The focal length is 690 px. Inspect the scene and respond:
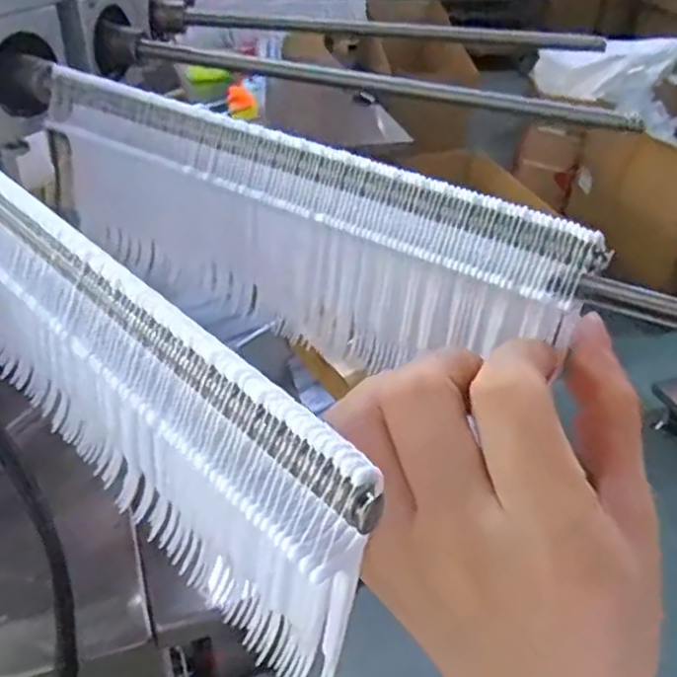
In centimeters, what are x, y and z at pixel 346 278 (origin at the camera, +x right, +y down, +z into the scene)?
(0.3, -2.0, 23.6)

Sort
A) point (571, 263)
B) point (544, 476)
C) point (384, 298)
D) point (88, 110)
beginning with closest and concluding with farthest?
point (544, 476) → point (571, 263) → point (384, 298) → point (88, 110)

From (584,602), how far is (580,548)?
13 mm

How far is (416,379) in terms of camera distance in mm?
169

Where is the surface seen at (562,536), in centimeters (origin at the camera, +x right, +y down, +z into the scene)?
(5.2, 4.6, 16.1)

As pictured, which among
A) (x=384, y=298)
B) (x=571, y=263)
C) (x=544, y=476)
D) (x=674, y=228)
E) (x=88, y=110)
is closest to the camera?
(x=544, y=476)

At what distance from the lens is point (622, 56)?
219.1 centimetres

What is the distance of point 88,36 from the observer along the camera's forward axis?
0.290m

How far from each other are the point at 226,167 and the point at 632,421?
0.499ft

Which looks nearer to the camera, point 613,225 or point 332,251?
point 332,251

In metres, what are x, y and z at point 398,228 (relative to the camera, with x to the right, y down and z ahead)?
(0.018, -0.033, 0.209)

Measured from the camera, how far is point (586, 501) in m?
0.165

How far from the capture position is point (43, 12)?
0.269 meters

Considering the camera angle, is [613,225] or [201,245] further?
[613,225]

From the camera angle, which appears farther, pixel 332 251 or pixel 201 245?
pixel 201 245

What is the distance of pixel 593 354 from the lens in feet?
0.675

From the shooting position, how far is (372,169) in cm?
21.1

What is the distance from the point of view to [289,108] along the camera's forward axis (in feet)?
7.161

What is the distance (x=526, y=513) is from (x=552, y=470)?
12 millimetres

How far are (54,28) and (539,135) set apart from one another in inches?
97.66

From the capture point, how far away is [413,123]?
252.2 cm

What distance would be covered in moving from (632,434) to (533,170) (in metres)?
2.596

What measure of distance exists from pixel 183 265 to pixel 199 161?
0.163 ft
